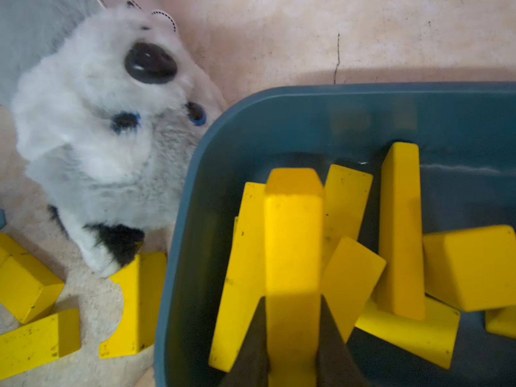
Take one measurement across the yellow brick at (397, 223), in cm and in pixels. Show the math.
Physical size ~ 8.9 cm
Edge pixels: (394, 143), (401, 316)
Size in pixels = sqrt((401 - 394)**2 + (316 - 143)**2) = 173 px
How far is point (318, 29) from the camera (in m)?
0.203
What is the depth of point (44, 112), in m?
0.105
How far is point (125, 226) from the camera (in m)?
0.120
